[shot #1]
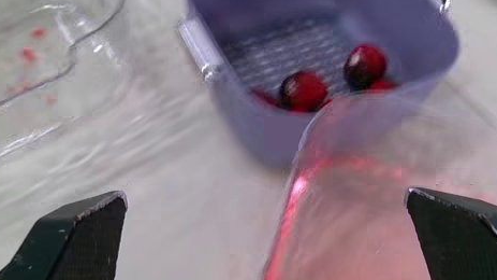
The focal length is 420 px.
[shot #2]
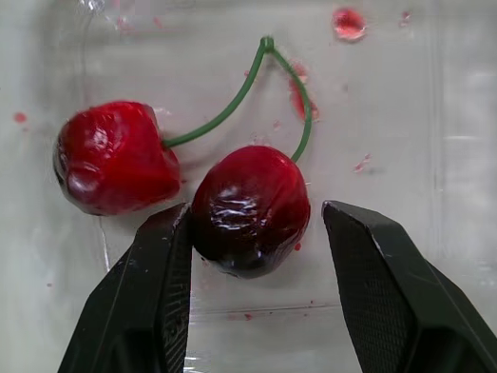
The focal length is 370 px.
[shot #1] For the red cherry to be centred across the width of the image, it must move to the left.
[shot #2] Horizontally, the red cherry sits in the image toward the left.
